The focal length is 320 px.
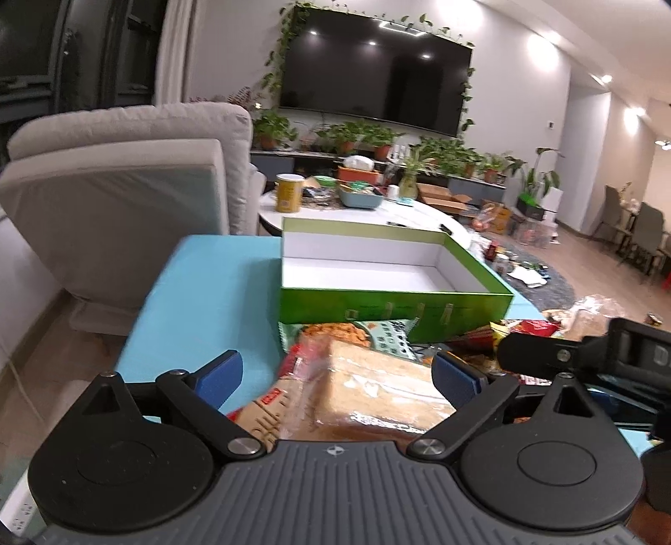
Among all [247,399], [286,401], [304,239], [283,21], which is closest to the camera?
[286,401]

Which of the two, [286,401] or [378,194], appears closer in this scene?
[286,401]

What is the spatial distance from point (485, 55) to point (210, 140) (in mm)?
2969

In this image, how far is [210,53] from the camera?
1904 millimetres

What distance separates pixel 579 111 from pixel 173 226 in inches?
177.19

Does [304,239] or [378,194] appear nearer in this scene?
[304,239]

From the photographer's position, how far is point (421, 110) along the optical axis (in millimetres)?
2398

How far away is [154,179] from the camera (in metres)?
0.44

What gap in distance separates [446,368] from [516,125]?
11.200 ft

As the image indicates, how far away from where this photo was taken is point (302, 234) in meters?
0.48

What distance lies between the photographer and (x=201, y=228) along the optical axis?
0.55m

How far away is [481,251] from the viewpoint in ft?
3.38

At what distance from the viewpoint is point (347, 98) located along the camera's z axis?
7.465 ft

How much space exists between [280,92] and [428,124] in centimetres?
128.2

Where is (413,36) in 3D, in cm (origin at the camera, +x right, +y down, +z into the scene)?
(65.1, -198.8, 204.8)

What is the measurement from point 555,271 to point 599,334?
0.82 metres

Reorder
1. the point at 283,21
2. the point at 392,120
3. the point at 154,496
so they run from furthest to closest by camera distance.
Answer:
the point at 392,120 > the point at 283,21 > the point at 154,496

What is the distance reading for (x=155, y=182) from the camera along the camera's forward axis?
44.6 cm

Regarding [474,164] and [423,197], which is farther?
[474,164]

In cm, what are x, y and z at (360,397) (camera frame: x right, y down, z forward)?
(1.5, 7.5, 17.8)

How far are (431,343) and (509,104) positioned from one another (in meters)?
3.17

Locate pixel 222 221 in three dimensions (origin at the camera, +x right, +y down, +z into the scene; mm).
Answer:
(-219, -101, 584)

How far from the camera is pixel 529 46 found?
213.8cm
